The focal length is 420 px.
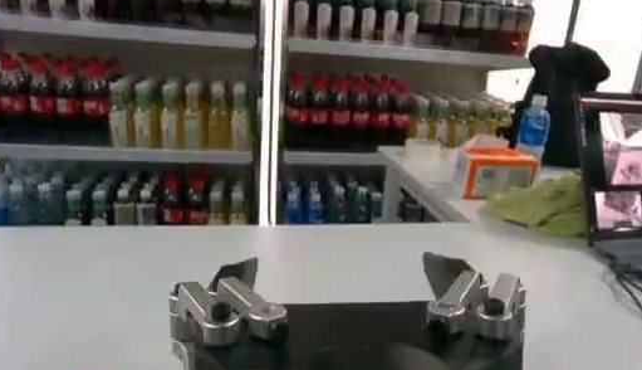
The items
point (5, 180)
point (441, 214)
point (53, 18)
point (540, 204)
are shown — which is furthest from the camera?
point (5, 180)

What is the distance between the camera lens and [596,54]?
1266 millimetres

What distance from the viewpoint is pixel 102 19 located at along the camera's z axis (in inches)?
48.40

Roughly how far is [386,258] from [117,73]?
1.34 m

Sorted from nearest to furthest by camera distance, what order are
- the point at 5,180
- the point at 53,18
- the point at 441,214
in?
1. the point at 441,214
2. the point at 53,18
3. the point at 5,180

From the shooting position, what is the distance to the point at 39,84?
1215 mm

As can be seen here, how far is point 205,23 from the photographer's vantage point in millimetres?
1291

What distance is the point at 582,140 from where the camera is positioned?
64.1 cm

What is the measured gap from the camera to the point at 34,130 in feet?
4.12

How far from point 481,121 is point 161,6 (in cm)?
111.0

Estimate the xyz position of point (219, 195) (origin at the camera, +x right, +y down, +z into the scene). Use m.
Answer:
(-0.333, 0.035, 1.379)

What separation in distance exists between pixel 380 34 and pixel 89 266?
3.777 feet

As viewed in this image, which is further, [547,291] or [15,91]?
[15,91]

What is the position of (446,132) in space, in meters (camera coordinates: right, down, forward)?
(0.440, -0.182, 1.438)

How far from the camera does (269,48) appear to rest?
3.746 feet

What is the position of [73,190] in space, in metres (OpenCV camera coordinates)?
(-0.775, 0.018, 1.319)

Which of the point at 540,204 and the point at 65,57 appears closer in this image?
the point at 540,204

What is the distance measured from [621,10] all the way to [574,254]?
209.5 centimetres

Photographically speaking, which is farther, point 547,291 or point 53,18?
point 53,18

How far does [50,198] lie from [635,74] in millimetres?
2738

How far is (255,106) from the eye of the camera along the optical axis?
1285 mm

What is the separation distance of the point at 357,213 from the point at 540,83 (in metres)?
0.70

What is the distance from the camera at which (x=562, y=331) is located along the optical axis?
0.43m
